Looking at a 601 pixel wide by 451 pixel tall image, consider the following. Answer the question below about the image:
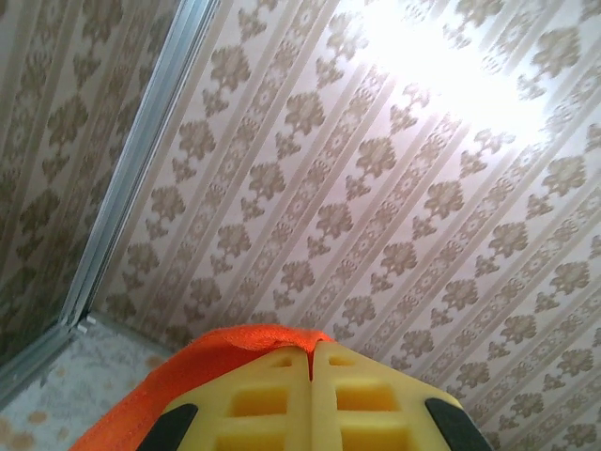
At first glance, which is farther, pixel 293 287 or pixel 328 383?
pixel 293 287

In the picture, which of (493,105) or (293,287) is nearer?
(493,105)

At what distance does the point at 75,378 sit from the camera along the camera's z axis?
2.044 ft

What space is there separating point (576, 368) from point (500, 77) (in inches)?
23.39

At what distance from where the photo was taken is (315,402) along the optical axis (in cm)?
6.3

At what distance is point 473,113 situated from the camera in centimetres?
58.4

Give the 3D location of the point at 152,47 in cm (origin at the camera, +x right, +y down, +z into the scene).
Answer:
(-22.0, -26.0, 52.8)

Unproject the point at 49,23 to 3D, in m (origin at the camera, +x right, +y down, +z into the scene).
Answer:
(-0.240, -0.192, 0.343)

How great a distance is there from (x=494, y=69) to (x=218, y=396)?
64.3 centimetres

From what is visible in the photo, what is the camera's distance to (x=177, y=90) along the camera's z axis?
23.76 inches

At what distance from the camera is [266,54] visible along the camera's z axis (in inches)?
22.91

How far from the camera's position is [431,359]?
750mm

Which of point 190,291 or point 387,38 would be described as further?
point 190,291

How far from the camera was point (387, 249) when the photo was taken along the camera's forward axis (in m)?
0.678

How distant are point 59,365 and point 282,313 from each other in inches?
15.83

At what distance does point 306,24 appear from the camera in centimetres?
56.2

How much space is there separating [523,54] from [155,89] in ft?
1.882

